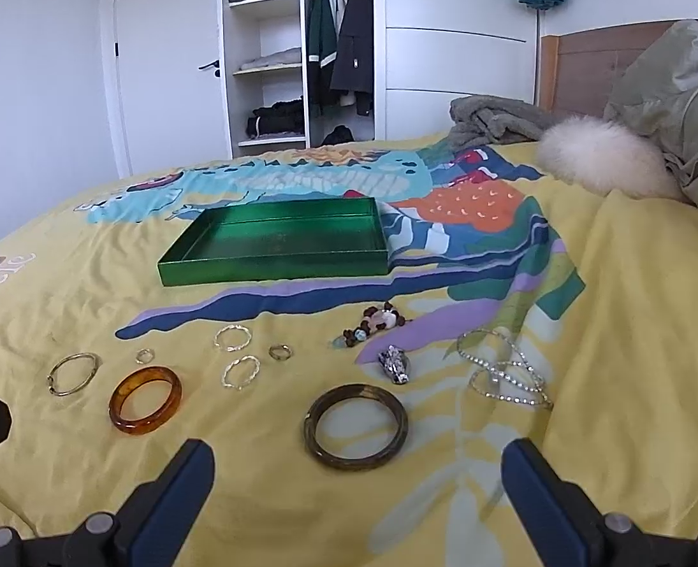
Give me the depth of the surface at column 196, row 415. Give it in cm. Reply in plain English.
About 29.5 centimetres.

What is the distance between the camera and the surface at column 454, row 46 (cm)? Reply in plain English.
Roughly 146.2 centimetres.

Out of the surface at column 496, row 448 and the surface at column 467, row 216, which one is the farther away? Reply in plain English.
I'd go with the surface at column 467, row 216.

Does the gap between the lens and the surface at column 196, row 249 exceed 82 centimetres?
no

